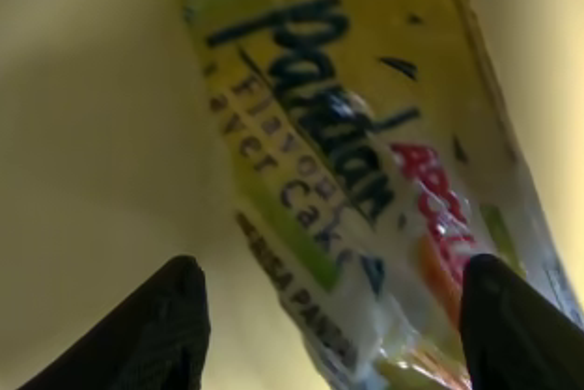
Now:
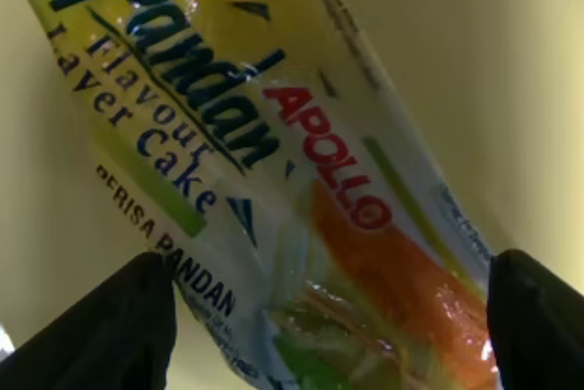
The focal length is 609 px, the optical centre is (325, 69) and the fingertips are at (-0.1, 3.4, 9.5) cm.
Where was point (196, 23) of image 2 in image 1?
[342, 74]
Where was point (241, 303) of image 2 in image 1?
[362, 359]
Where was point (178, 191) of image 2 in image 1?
[317, 246]
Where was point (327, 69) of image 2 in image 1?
[461, 135]
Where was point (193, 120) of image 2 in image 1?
[330, 172]
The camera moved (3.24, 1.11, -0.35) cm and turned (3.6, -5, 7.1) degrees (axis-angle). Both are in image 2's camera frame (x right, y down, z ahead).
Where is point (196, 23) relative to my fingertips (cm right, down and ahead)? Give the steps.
In image 1: (342, 74)
Lens distortion: small
Without the rotation = (342, 74) rotated by (-3.6, 5, -7.1) degrees = (398, 107)
Parallax in x = 398 − 196 = 202 px
Pixels from centre = 398 − 325 = 73 px
Depth = (focal length × move right − pixels from centre × move ahead) ÷ parallax = (609 × 3.24 − 73 × (-0.35)) ÷ 202 = (1973.16 − (-25.55)) ÷ 202 = 1998.71 ÷ 202 = 9.9 cm
Right of the camera = (x − centre x) × depth ÷ focal length = (196 − 325) × 9.9 ÷ 609 = -2.1 cm
Down from the camera = (y − centre y) × depth ÷ focal length = (23 − 69) × 9.9 ÷ 609 = -0.7 cm
Offset = (right, down, depth) − fingertips = (-2.1, -0.7, 9.9) − (-0.1, 3.4, 9.5) = (-2.0, -4.1, 0.4) cm
Would closing now pinch that exact spot? no
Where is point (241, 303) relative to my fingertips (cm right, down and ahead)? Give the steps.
In image 1: (362, 359)
Lens distortion: small
Without the rotation = (362, 359) rotated by (-3.6, 5, -7.1) degrees = (458, 401)
Parallax in x = 458 − 241 = 217 px
Pixels from centre = 458 − 325 = 133 px
Depth = (focal length × move right − pixels from centre × move ahead) ÷ parallax = (609 × 3.24 − 133 × (-0.35)) ÷ 217 = (1973.16 − (-46.55)) ÷ 217 = 2019.71 ÷ 217 = 9.3 cm
Right of the camera = (x − centre x) × depth ÷ focal length = (241 − 325) × 9.3 ÷ 609 = -1.3 cm
Down from the camera = (y − centre y) × depth ÷ focal length = (303 − 69) × 9.3 ÷ 609 = 3.6 cm
Offset = (right, down, depth) − fingertips = (-1.3, 3.6, 9.3) − (-0.1, 3.4, 9.5) = (-1.2, 0.2, -0.2) cm
Would closing now pinch that exact spot? yes
